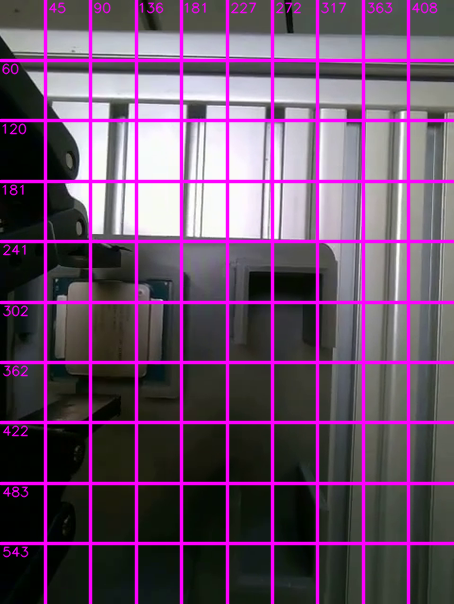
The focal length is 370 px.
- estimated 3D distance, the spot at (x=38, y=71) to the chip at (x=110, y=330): 140mm
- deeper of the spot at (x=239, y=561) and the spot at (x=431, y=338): The spot at (x=431, y=338)
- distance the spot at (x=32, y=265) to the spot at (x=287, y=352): 125mm
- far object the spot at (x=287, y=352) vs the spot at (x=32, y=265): The spot at (x=287, y=352)
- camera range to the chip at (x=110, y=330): 166mm
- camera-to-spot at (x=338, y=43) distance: 184mm
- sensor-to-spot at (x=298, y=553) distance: 154mm
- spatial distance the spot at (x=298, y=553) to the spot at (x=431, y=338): 117mm
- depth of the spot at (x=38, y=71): 190mm
